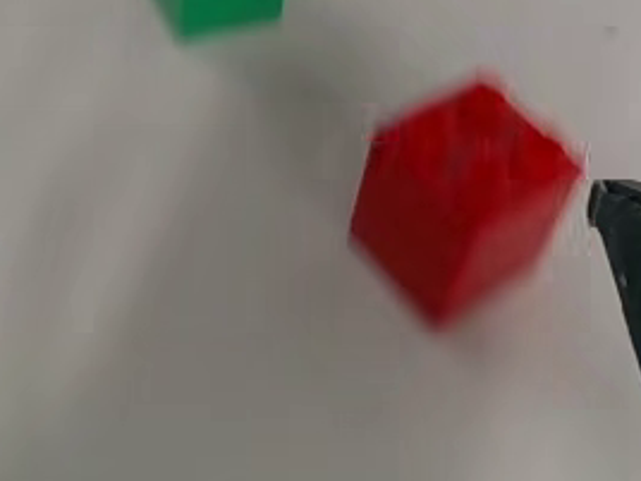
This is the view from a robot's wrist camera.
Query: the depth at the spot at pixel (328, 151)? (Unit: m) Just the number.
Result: 0.24
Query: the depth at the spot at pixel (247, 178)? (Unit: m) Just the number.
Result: 0.23
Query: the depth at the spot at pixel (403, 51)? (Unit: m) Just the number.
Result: 0.27
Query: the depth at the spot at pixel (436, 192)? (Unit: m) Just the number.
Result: 0.19
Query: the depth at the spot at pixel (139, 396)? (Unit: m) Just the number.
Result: 0.19
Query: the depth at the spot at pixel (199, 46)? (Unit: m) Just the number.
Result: 0.26
